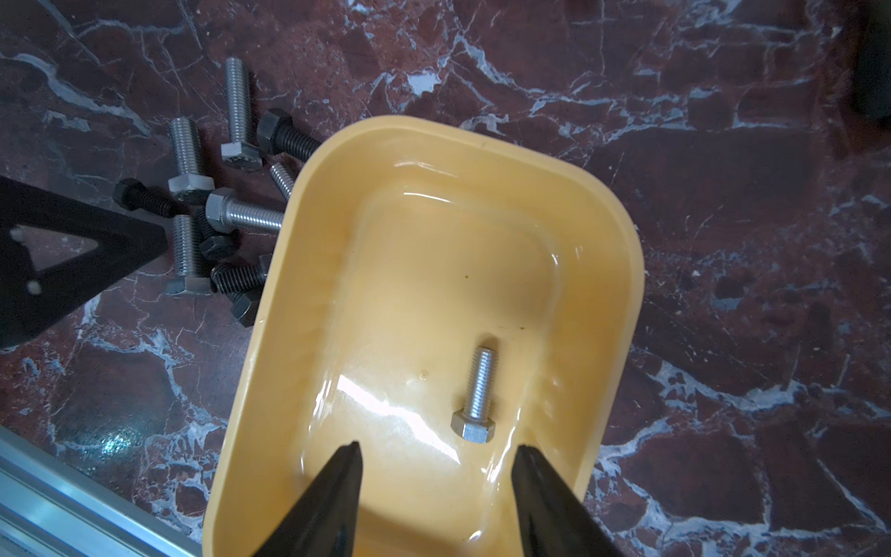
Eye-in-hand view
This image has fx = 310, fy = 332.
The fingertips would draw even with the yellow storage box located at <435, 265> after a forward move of 12.3cm.
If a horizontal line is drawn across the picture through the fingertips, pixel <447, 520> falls below it.
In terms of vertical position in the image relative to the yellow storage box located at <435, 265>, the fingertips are further down.
